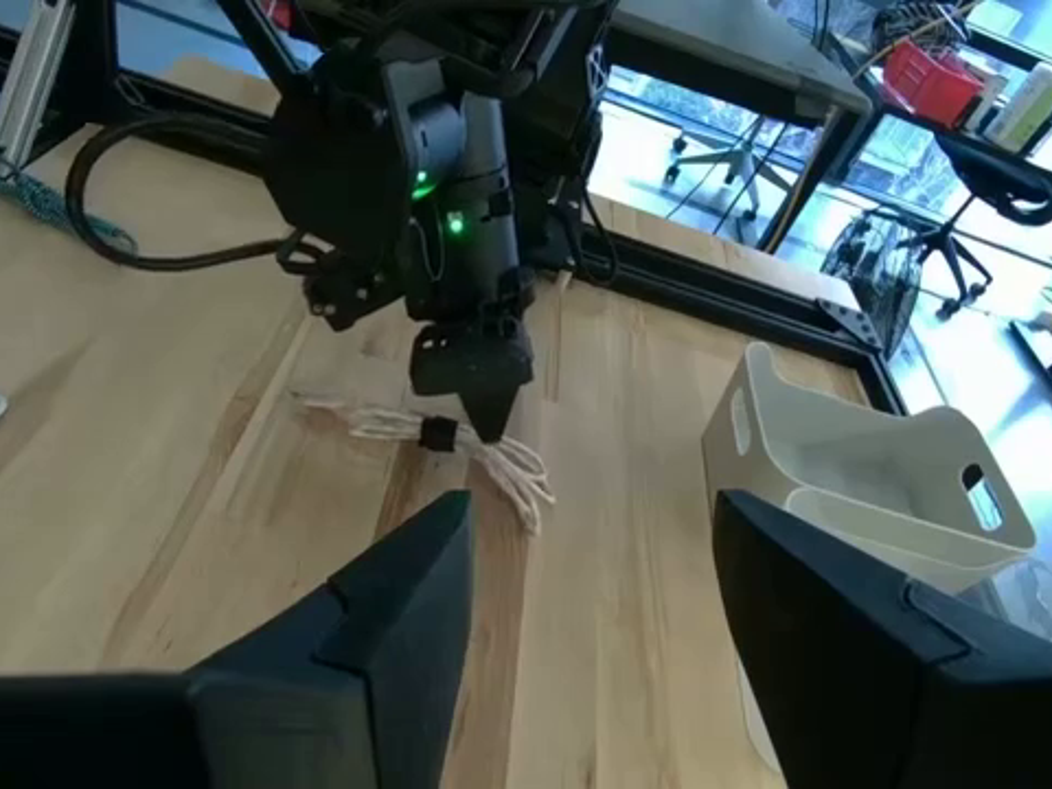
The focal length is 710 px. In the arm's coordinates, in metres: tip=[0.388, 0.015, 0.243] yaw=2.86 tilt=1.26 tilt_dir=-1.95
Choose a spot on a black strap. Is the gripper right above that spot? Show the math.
Black strap: pixel (439, 426)
Going straight down, the gripper lands: below the picture
Gap right in the picture ≈ -0.008 m
Gap up in the picture ≈ 0.250 m
Picture right, in the arm's axes = (cos(yaw), sin(yaw)) = (cos(2.86), sin(2.86)) = (-0.961, 0.278)
Picture up, in the arm's axes = (-sin(yaw), cos(yaw)) = (-0.278, -0.961)
Move = gap right × picture right + gap up × picture up = -0.008 × (-0.961, 0.278) + 0.250 × (-0.278, -0.961) = (-0.062, -0.242) m
Target = tip + move = (0.388, 0.015) + (-0.062, -0.242) = (0.326, -0.227) m
Distance to move = √((-0.062)² + (-0.242)²) = 0.250 m
Lined up (within 0.02 m)? 0.250 ≥ 0.02, so no
